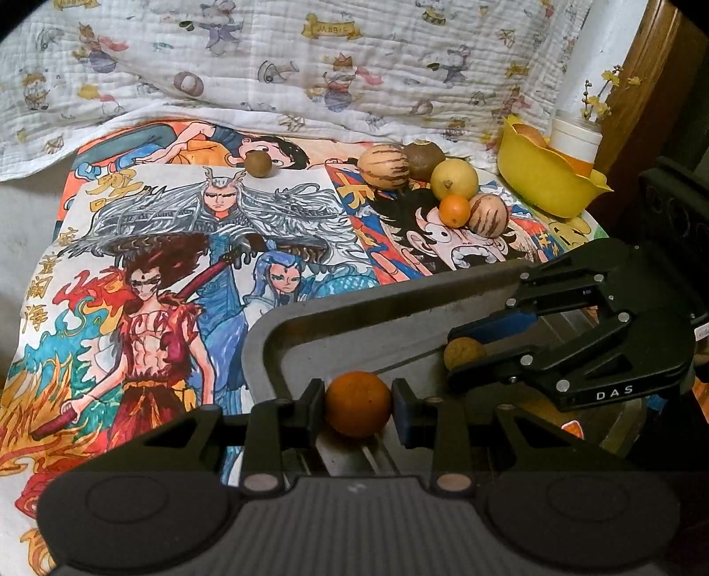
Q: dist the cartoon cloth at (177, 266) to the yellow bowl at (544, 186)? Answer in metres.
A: Going straight from the cartoon cloth at (177, 266) to the yellow bowl at (544, 186) covers 0.47m.
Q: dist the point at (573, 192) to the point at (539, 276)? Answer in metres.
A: Going straight from the point at (573, 192) to the point at (539, 276) covers 0.30m.
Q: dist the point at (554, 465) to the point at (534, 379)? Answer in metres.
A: Going straight from the point at (554, 465) to the point at (534, 379) covers 0.10m.
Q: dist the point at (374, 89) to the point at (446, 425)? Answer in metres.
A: Going straight from the point at (374, 89) to the point at (446, 425) covers 0.41m.
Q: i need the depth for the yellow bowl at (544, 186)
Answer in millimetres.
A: The estimated depth of the yellow bowl at (544, 186) from the camera is 402mm.
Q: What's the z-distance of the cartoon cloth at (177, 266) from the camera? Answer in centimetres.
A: The cartoon cloth at (177, 266) appears at a camera distance of 19cm.
